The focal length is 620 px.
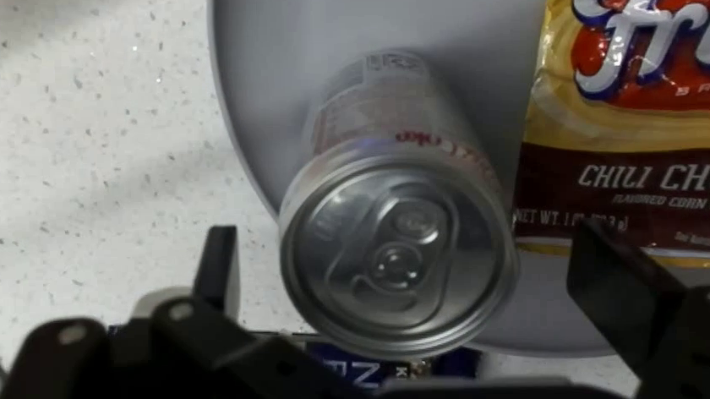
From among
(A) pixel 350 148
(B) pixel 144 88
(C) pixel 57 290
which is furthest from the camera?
(C) pixel 57 290

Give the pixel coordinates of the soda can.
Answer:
(397, 217)

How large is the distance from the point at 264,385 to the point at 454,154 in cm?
7.2

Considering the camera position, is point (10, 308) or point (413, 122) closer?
point (413, 122)

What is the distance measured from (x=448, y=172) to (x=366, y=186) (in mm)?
18

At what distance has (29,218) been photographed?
0.254 meters

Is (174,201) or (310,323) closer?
(310,323)

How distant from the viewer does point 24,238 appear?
0.257 m

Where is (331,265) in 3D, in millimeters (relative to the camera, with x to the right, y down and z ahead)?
(-6, 15, 146)

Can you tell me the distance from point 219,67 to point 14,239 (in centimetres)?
12.8

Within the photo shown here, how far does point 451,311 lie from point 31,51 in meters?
0.186

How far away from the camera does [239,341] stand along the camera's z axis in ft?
0.335

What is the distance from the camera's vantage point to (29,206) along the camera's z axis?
9.90 inches

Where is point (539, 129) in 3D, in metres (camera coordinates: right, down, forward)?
(0.066, -0.025, 0.231)

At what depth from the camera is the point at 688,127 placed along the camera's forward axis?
0.735 feet

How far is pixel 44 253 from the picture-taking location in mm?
260

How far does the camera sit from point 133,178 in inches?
9.75

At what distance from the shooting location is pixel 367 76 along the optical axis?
0.620 feet
